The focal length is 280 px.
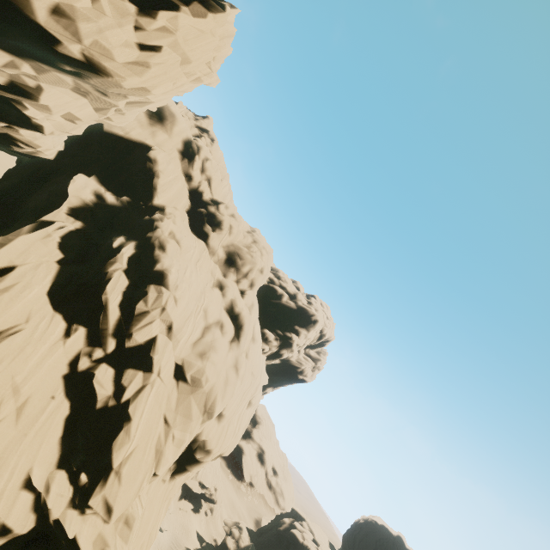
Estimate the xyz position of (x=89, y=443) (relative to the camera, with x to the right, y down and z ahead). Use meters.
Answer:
(-9.89, 8.97, 14.69)

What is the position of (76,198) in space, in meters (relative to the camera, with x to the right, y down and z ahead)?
(-15.22, -5.84, 21.12)

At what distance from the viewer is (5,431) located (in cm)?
1229

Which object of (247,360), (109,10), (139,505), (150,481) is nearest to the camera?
(109,10)

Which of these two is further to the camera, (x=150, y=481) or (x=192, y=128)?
(x=192, y=128)

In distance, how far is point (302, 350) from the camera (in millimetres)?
54594

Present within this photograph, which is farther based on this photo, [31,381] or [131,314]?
[131,314]

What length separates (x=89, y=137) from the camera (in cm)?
2578

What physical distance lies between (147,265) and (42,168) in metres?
14.3

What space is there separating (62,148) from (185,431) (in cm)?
2428

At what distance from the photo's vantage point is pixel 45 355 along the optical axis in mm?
14734

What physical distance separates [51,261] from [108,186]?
10.5 m

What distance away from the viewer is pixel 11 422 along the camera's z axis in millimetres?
12609

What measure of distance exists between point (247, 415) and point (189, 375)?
11.6m

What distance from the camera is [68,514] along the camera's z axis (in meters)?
12.5

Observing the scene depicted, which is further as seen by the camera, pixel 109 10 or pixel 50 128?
pixel 50 128

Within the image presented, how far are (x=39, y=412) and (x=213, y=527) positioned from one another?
74285 mm

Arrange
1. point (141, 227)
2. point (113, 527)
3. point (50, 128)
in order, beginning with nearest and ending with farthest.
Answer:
point (113, 527) → point (50, 128) → point (141, 227)

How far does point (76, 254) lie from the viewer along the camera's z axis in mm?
18766

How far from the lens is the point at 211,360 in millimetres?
22109

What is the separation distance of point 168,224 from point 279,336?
26479 millimetres

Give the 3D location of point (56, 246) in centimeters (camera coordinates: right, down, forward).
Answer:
(-1402, -185, 1762)

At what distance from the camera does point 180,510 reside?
55594 millimetres
